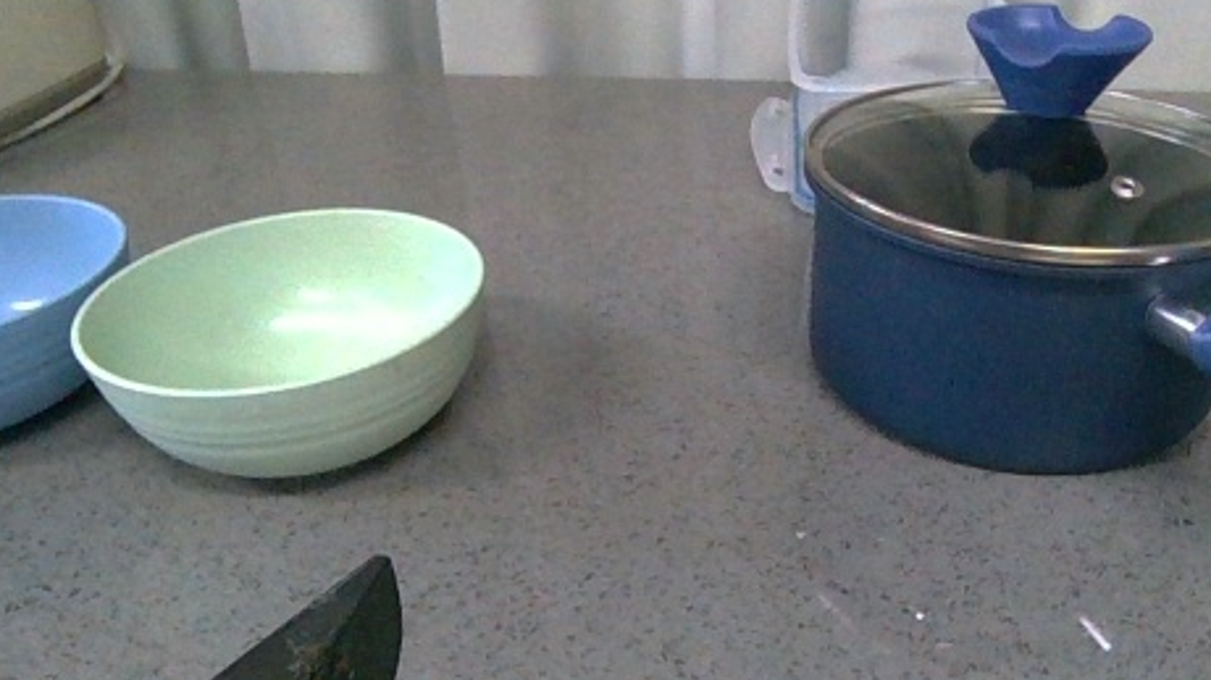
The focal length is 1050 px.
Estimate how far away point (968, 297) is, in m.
0.334
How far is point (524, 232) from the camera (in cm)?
54.6
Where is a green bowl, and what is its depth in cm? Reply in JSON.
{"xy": [290, 345], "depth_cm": 42.2}
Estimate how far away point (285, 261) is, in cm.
42.2
